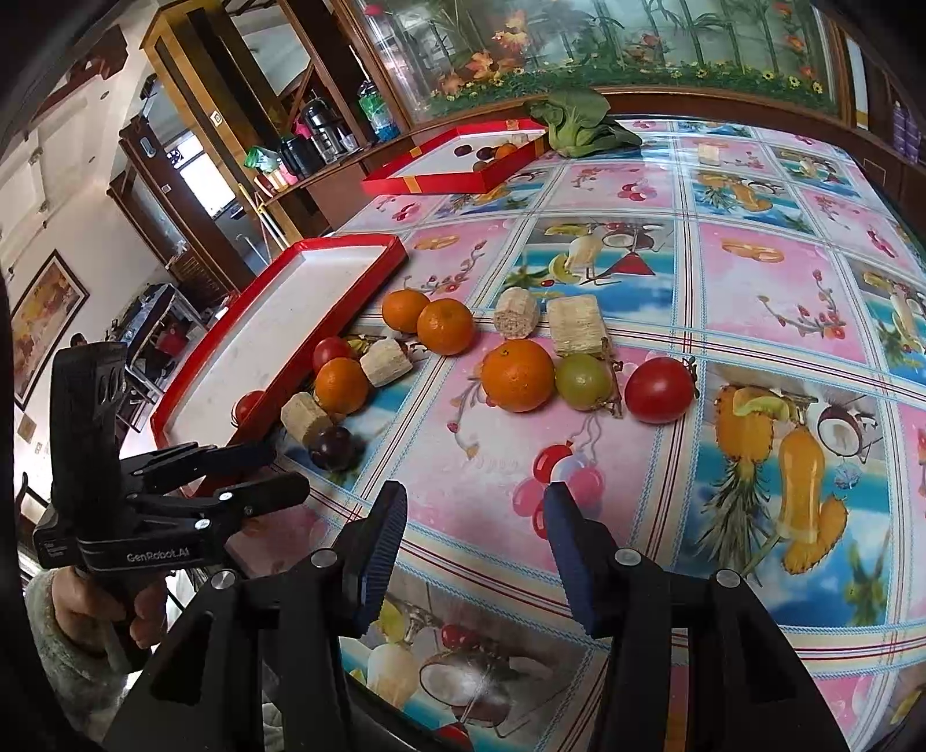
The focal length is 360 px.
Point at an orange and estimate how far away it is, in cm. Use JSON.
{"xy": [519, 374], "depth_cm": 16.3}
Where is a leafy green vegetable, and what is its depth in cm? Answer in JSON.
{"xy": [577, 118], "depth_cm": 32.8}
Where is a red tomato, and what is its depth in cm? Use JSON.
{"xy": [660, 387], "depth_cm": 13.6}
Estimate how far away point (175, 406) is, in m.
0.307
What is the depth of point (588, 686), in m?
0.093
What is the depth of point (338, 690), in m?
0.041
